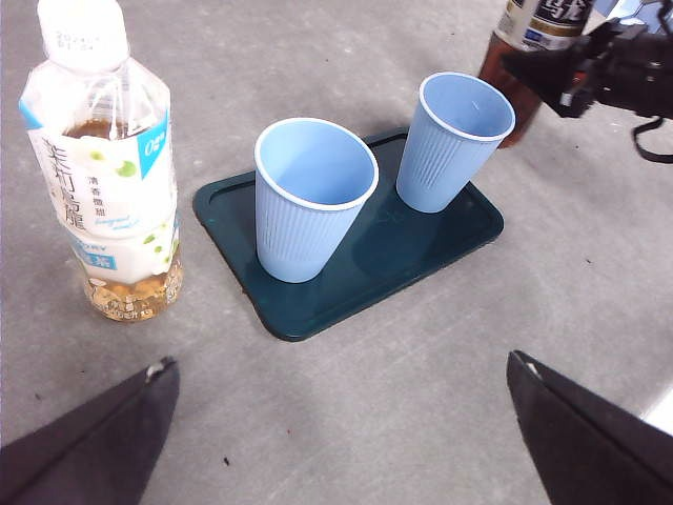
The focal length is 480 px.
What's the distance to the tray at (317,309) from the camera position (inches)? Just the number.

14.7

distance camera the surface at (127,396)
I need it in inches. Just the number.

3.9

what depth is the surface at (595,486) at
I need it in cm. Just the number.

8.6

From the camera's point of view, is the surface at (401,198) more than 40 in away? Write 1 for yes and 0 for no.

0

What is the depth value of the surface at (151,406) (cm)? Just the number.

10.7

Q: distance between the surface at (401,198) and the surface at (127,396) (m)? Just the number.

0.391

